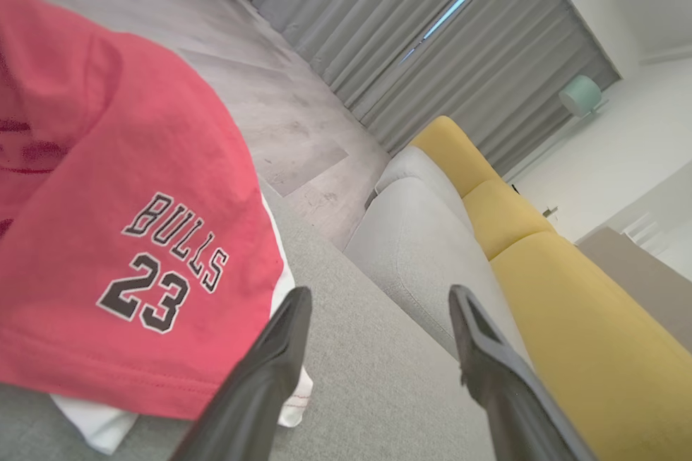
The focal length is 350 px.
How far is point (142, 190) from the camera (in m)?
0.152
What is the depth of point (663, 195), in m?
1.689
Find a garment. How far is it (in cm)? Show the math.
Position in the image: (93, 182)
Edge pixels: (105, 30), (105, 404)
Size in the image = 404 - 30 = 374 px
Physical size ~ 15.3 cm
Distance from the camera = focal length * physical size / size in the image = 350 * 15.3 / 374 = 14.3 cm
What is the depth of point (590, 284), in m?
1.128
